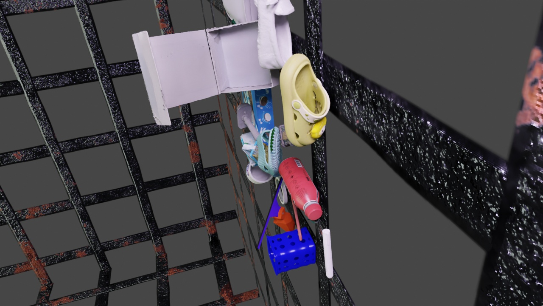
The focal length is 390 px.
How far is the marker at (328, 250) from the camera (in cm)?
89.4
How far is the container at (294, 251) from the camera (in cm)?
106.0
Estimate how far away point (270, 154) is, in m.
1.022
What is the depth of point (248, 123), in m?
1.148
